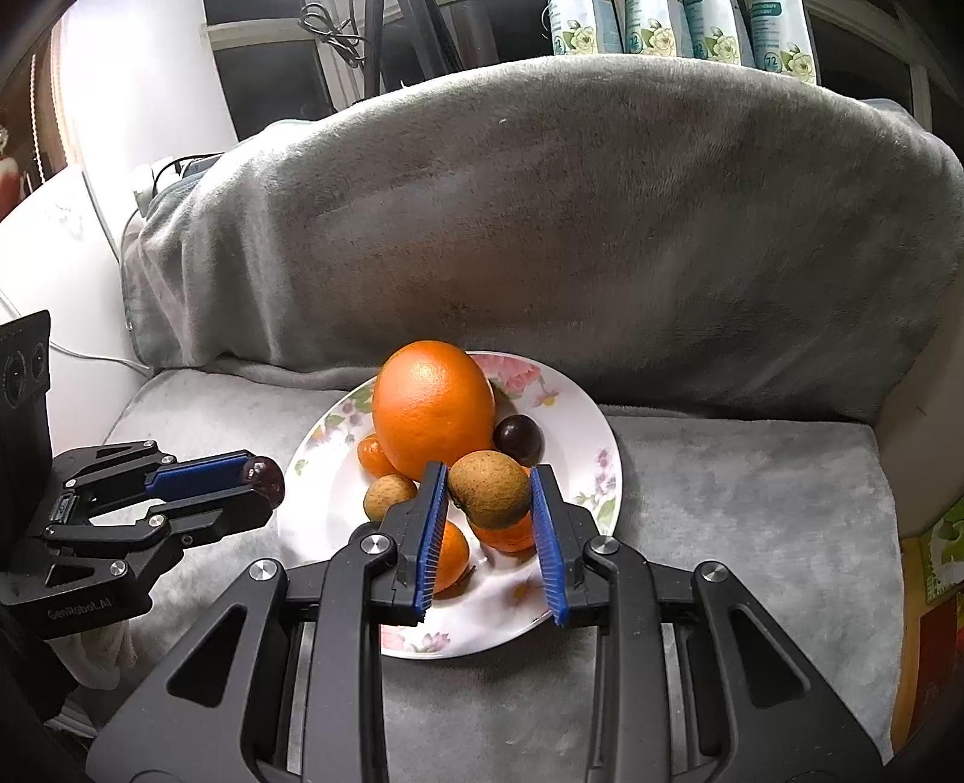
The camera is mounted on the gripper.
Order the flowered plate located at (500, 602) and the brown fruit located at (487, 482) by distance to the camera: which is closest? -> the brown fruit
Grasp planning: width of the brown fruit located at (487, 482)? (Unit: cm) -> 2.3 centimetres
